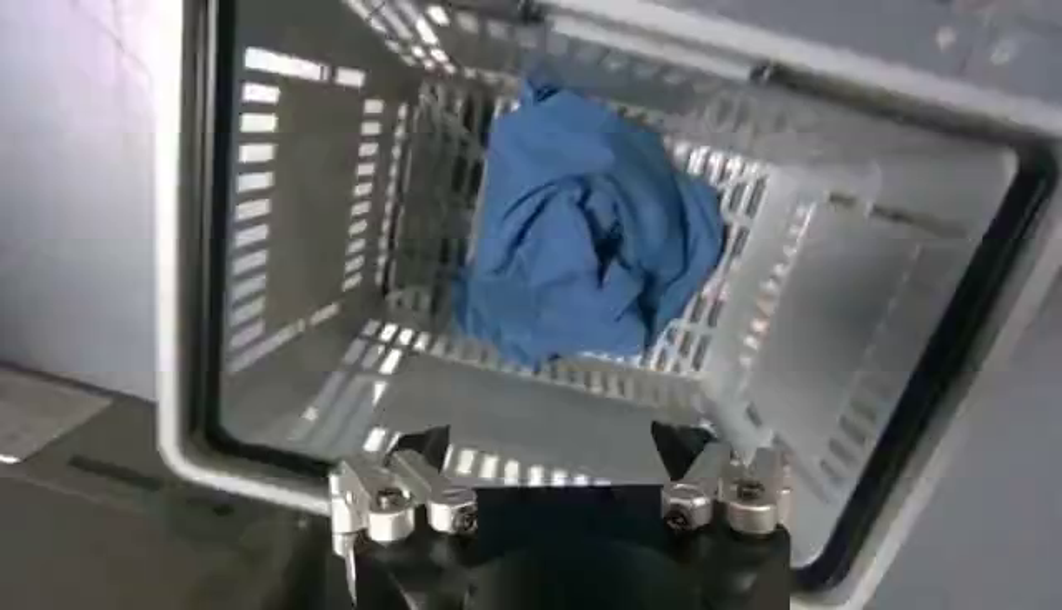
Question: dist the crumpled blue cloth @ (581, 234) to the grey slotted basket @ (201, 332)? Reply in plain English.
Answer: approx 23 cm

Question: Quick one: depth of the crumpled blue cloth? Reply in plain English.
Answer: Approximately 35 cm.

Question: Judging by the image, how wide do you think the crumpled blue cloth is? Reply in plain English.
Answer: Best guess: 19 cm.

